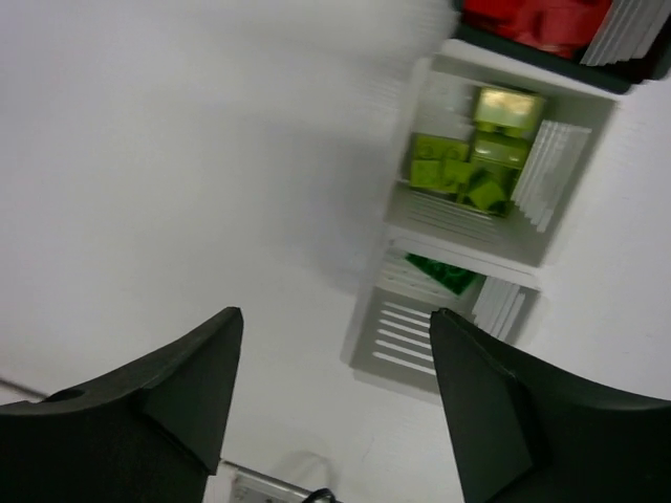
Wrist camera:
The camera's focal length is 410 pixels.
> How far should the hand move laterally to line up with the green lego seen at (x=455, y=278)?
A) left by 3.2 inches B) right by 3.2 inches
B) right by 3.2 inches
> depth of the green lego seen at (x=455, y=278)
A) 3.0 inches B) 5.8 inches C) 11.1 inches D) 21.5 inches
C) 11.1 inches
